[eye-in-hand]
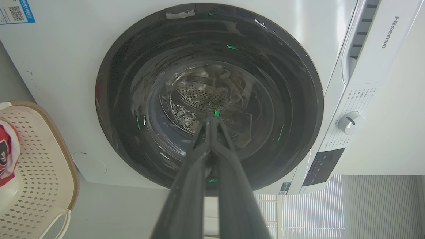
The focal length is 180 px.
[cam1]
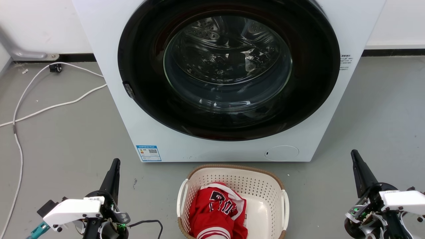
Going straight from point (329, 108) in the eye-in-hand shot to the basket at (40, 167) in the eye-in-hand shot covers 72.0 centimetres.
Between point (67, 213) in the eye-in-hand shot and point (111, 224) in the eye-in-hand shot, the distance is 50.1 centimetres.
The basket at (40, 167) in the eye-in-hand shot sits 43.8 centimetres from the camera.
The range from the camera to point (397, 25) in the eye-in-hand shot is 30.7 centimetres.
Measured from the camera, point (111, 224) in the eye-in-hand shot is 84.7 centimetres away.
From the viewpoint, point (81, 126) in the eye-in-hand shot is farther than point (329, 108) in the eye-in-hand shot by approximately 7.9 centimetres.
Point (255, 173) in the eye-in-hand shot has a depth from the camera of 48.6 centimetres.
